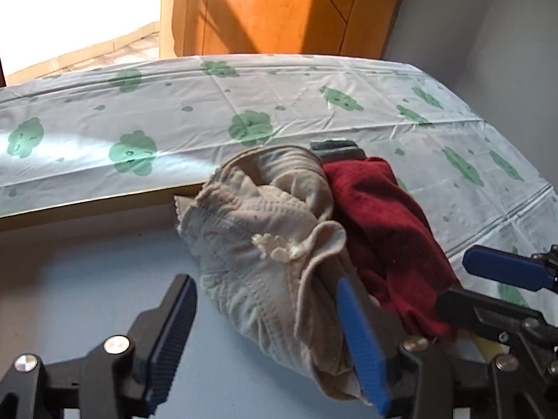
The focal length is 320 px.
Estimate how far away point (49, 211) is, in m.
0.179
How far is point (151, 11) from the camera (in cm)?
245.3
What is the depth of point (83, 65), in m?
2.127
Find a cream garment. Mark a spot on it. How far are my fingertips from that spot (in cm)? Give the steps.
Where the fingertips would meet: at (264, 284), depth ≈ 13.1 cm
Cream garment: at (267, 245), depth ≈ 15.4 cm
Forward = object depth - fingertip depth = 15.4 - 13.1 = 2.3 cm
Right of the fingertips ≈ 0.1 cm
Down from the fingertips ≈ -1.3 cm
Total distance = √(forward² + right² + down²) = √(2.3² + 0.1² + (-1.3)²) = 2.6 cm
